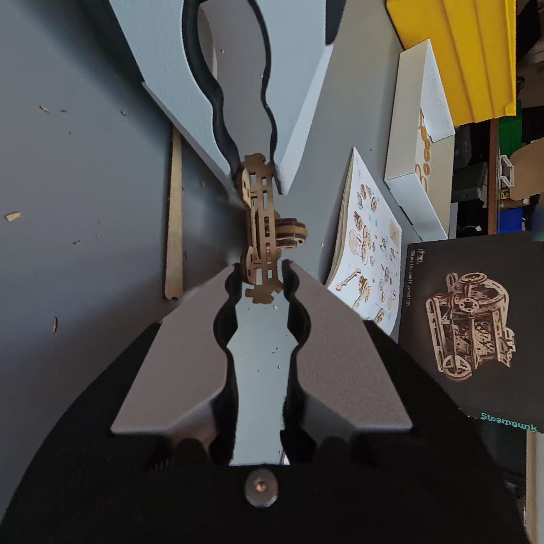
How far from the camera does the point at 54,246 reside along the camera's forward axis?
0.098 metres

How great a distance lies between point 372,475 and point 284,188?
0.401 feet

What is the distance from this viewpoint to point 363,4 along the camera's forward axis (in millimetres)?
301

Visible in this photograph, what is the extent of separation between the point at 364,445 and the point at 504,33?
1.619 feet

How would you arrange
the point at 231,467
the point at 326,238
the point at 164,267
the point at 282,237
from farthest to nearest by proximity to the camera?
the point at 326,238
the point at 282,237
the point at 164,267
the point at 231,467

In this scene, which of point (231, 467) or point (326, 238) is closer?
point (231, 467)

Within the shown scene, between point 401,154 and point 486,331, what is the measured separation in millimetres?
209

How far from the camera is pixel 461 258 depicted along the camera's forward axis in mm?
337

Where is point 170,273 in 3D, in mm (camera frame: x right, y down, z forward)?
(-46, 1, 127)

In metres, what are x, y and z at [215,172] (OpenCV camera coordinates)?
(-0.027, -0.046, 0.135)

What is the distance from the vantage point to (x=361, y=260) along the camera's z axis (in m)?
0.255

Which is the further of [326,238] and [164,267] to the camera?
[326,238]

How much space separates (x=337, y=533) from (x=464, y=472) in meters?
0.030

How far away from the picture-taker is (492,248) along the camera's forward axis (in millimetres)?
321

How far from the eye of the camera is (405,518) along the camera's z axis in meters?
0.044

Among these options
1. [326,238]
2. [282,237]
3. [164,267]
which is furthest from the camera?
[326,238]

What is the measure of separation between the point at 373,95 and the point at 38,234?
0.333 m

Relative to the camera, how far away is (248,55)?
176 mm

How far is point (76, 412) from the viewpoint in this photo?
64 mm

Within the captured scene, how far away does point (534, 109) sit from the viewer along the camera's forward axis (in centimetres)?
310.6

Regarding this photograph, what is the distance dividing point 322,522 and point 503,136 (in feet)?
8.290

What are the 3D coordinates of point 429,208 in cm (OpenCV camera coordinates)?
(19.2, -7.7, 35.7)
